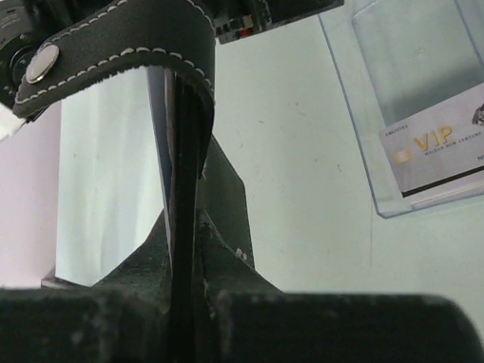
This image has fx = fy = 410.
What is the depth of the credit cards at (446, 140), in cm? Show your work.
Actual size: about 7.2 cm
Endpoints: (431, 106), (471, 194)
Apparent size = sqrt((471 - 431)^2 + (194 - 106)^2) = 97 px
Distance = focal length * actual size / apparent size = 410 * 7.2 / 97 = 30.4 cm
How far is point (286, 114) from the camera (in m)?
0.435
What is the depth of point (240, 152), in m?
0.483
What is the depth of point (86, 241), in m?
0.766
